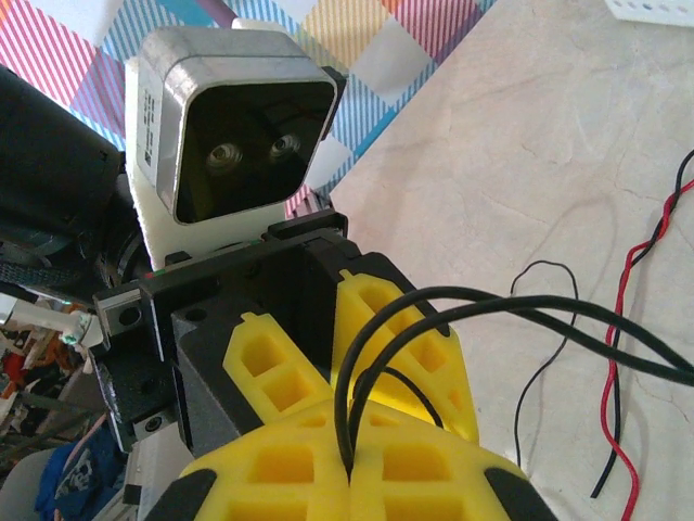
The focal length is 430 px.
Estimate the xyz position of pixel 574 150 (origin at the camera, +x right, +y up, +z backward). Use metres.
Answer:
(0.188, 0.090, -0.342)

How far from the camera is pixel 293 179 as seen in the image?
13.7 centimetres

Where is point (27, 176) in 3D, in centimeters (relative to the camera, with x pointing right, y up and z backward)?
(-11.0, 3.0, -14.7)

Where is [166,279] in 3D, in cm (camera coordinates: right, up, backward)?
(-5.1, -0.5, -12.4)

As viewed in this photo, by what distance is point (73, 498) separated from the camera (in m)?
1.203

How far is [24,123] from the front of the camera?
0.147 m

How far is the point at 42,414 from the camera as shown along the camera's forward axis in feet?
10.365

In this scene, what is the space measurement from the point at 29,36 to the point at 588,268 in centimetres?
62.4

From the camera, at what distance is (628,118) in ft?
1.040

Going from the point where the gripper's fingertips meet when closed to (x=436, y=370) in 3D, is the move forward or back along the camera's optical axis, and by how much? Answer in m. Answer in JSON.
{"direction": "forward", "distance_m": 0.032}

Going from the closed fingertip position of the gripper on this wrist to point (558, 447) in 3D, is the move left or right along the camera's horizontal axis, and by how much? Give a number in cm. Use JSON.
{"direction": "right", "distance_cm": 13.1}

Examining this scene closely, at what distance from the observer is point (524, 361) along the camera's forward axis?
0.977 ft

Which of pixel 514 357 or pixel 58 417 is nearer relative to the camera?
pixel 514 357

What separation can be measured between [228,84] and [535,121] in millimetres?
369

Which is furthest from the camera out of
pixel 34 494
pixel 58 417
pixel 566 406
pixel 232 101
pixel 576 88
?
pixel 58 417

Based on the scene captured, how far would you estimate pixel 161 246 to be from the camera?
14.1 centimetres

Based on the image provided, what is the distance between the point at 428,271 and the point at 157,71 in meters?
0.342

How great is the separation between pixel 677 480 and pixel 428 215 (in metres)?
0.292

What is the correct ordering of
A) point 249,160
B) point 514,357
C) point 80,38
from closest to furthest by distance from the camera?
1. point 249,160
2. point 514,357
3. point 80,38

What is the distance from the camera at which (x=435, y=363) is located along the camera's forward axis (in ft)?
0.421

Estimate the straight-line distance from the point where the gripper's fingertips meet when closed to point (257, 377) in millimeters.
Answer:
26

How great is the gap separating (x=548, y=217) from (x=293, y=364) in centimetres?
29.1

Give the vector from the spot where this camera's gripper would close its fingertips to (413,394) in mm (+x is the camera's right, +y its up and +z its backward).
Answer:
(19, -2, -27)

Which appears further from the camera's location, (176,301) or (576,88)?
(576,88)

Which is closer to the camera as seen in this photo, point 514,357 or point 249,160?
point 249,160

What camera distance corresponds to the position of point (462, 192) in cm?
42.0

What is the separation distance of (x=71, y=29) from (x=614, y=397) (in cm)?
63.9
